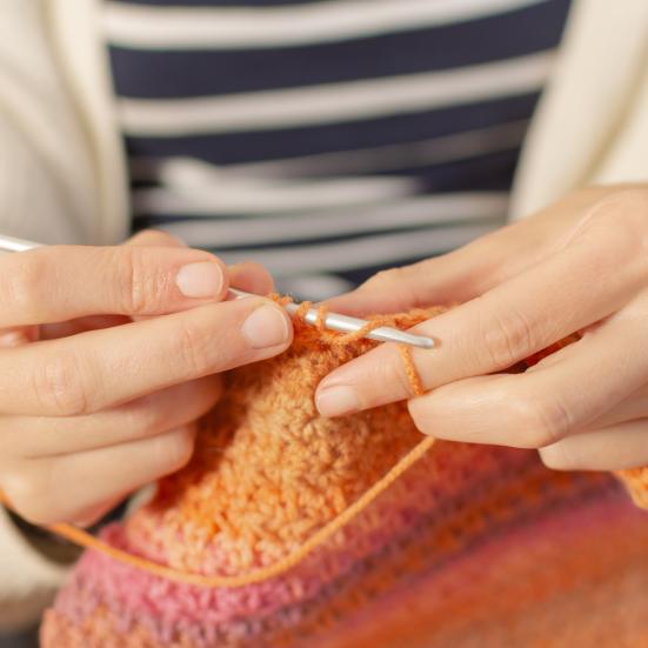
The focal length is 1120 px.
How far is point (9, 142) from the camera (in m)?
0.381
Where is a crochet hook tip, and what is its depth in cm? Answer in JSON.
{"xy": [352, 326], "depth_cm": 26.5}
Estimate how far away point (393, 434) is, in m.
0.296
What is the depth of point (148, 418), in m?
0.282
